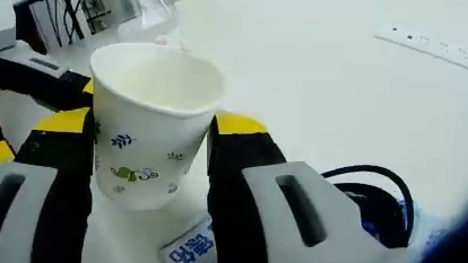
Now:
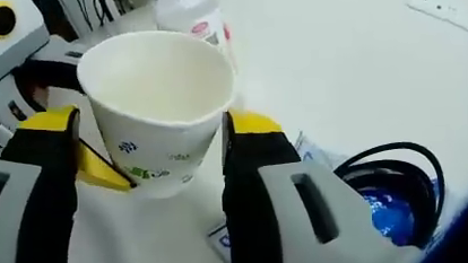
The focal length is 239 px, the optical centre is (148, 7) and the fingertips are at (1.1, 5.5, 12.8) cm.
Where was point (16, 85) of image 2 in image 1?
out of view
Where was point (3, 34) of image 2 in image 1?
out of view
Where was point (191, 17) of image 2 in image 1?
[150, 35]
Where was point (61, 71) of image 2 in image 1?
[23, 74]
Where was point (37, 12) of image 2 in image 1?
[12, 14]
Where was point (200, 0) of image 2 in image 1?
[160, 20]
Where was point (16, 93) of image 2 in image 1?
out of view
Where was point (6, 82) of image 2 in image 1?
out of view
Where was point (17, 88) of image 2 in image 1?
out of view
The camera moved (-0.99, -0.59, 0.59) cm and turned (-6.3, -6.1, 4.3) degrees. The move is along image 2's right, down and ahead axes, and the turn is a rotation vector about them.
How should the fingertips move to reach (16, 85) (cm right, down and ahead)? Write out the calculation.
Match in image 1: out of view, so can't triangulate
Estimated depth ≈ 15.3 cm
Right of the camera ≈ -9.9 cm
Down from the camera ≈ 5.9 cm
From the fingertips = (right, down, depth) - fingertips = (-9.9, 5.9, 15.3) - (1.1, 5.5, 12.8) = (-11.0, 0.4, 2.5) cm
Is that point where the fingertips would close? no
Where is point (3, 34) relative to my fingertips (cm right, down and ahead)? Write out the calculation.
Match in image 1: out of view, so can't triangulate
Estimated depth ≈ 15.2 cm
Right of the camera ≈ -10.7 cm
Down from the camera ≈ 2.0 cm
From the fingertips = (right, down, depth) - fingertips = (-10.7, 2.0, 15.2) - (1.1, 5.5, 12.8) = (-11.8, -3.5, 2.4) cm
Is that point where the fingertips would close? no
